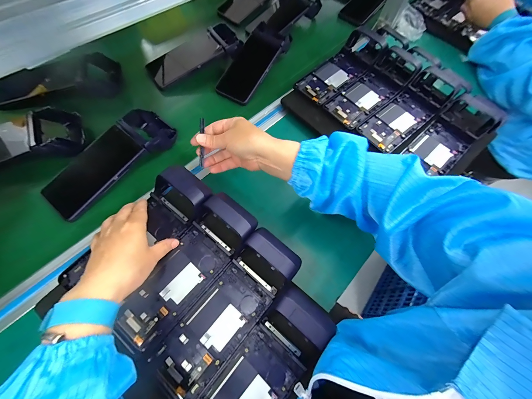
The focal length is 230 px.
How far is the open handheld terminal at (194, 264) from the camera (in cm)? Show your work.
Endpoints: (238, 205), (126, 346)
Actual span ≈ 24.3 cm
Span in the image = √((238 − 126)² + (346 − 205)²) = 180 px
Distance from the camera = focal length × actual span / span in the image = 230 × 24.3 / 180 = 31.1 cm
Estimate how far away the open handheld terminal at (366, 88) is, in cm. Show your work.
Endpoints: (336, 119), (411, 54)
Actual span ≈ 20.6 cm
Span in the image = √((411 − 336)² + (119 − 54)²) = 99 px
Distance from the camera = focal length × actual span / span in the image = 230 × 20.6 / 99 = 47.9 cm
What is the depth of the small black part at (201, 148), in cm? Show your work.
Endpoints: (202, 117), (201, 167)
Actual span ≈ 7.5 cm
Span in the image = √((202 − 201)² + (167 − 117)²) = 50 px
Distance from the camera = focal length × actual span / span in the image = 230 × 7.5 / 50 = 34.5 cm
